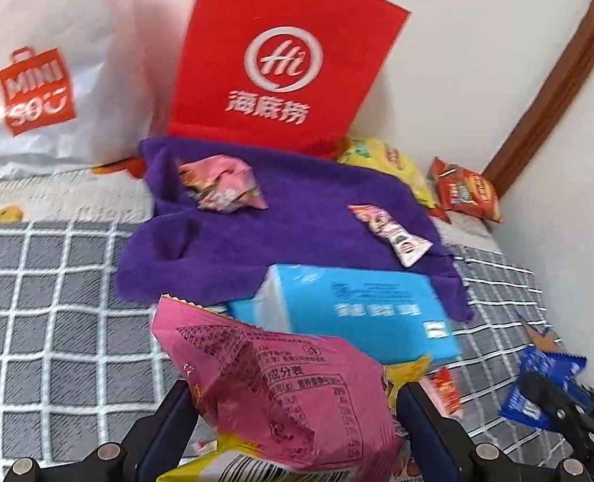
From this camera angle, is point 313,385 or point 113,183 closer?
point 313,385

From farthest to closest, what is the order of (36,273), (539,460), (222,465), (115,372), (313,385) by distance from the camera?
(539,460), (36,273), (115,372), (313,385), (222,465)

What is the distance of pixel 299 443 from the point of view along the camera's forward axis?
7.9 cm

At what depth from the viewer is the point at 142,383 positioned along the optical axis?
18.9cm

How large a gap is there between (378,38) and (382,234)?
0.241 metres

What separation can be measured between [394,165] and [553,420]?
17.42 inches

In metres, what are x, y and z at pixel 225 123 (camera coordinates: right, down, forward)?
(-0.086, -0.147, 0.378)

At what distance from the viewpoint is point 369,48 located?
33.2cm

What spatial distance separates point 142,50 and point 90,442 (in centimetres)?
38.9

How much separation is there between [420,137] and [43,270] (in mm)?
631

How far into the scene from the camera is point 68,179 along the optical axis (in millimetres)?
308

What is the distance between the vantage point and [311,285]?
229 millimetres

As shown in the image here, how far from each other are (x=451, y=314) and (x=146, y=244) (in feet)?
1.086

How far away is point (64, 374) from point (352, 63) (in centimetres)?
41.5

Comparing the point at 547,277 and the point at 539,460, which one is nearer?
the point at 539,460

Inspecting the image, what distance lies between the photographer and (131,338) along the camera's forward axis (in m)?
0.211

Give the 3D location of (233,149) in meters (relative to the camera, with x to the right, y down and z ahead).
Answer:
(-0.077, -0.114, 0.387)

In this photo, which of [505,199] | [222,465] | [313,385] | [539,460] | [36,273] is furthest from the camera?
[505,199]

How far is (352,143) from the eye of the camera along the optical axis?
1.589 ft

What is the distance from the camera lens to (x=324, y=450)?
75 millimetres

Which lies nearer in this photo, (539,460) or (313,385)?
(313,385)

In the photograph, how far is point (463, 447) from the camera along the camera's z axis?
2.58 inches

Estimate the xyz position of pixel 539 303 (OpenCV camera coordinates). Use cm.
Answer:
(46.4, 9.5, 49.1)
